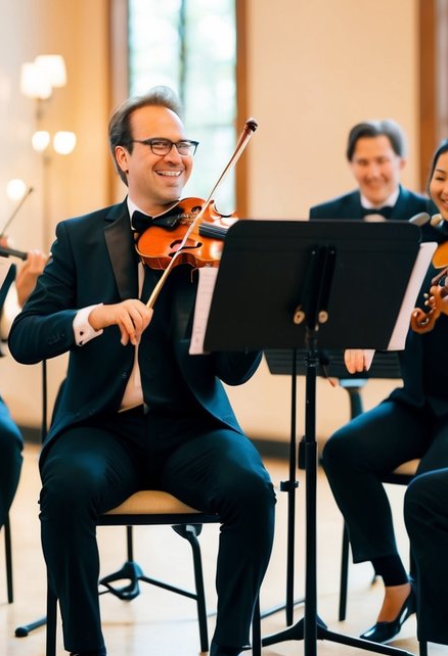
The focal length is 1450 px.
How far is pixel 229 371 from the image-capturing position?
3485mm

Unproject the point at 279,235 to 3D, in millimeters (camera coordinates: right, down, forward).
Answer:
(109, -182, 2852)

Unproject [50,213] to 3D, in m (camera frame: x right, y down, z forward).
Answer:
(-0.95, -0.63, 7.92)

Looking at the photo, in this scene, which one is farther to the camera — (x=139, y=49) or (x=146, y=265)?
(x=139, y=49)

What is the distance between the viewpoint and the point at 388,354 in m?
4.09

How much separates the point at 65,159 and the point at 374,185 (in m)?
3.26

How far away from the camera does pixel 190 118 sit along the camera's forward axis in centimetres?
763

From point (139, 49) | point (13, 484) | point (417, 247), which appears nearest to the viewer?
point (417, 247)

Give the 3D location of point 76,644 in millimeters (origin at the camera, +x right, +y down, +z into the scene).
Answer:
(-335, 716, 3325)

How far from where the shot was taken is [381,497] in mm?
3811

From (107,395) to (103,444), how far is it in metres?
0.13

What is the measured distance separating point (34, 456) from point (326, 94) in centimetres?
232

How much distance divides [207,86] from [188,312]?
4.22 meters

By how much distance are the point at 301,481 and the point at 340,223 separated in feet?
11.2

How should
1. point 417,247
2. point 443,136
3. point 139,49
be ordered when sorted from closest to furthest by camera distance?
point 417,247
point 443,136
point 139,49

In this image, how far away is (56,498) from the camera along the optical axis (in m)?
3.24

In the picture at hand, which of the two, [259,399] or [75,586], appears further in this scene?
[259,399]

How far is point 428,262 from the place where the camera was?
2.95 metres

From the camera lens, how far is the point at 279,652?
3786 mm

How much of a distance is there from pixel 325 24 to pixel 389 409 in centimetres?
335

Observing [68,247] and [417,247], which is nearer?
[417,247]

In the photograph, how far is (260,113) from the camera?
23.3ft

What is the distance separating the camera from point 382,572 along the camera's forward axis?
390 centimetres
